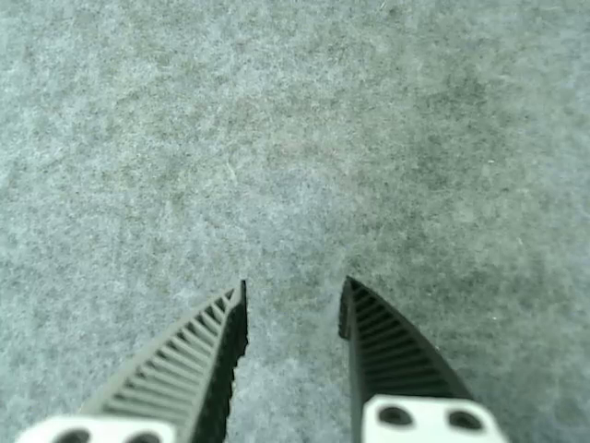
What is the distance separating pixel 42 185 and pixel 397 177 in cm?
15.3

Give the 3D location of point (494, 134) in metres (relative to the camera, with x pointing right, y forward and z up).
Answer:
(0.082, 0.170, 0.035)

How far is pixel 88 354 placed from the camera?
16.6 cm

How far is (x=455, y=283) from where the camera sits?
0.159 m

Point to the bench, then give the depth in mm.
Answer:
(277,138), 178 mm

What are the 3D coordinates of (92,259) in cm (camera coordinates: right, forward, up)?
(-8.3, 17.4, -1.6)

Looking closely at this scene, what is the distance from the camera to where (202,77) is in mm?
187

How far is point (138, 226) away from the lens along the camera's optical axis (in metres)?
0.175

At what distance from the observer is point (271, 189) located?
173mm

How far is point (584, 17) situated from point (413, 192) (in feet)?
0.358

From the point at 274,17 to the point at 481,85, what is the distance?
0.316 feet

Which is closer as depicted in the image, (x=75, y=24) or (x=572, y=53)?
(x=572, y=53)

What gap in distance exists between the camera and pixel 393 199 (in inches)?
6.62

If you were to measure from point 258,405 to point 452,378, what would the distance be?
9.1cm

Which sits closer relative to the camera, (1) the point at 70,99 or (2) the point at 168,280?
(2) the point at 168,280

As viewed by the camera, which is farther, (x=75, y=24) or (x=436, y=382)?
(x=75, y=24)

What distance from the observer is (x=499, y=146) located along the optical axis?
16.9 cm

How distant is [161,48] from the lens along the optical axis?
0.631ft
